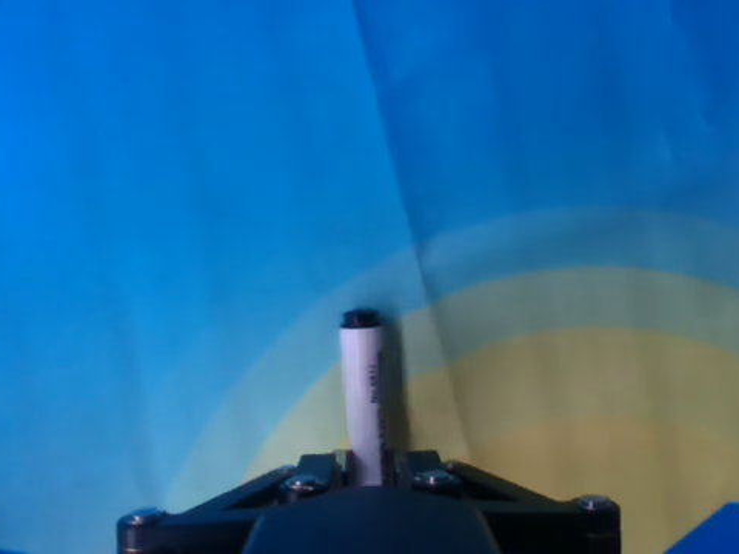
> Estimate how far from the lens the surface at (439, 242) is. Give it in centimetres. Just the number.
26.4
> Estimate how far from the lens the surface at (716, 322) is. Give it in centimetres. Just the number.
26.8
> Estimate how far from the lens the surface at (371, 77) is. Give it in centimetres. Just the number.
25.9
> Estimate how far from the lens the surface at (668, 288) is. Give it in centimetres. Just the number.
26.7
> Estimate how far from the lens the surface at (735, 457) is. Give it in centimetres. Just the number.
27.2
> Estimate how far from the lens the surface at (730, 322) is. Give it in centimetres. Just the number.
26.9
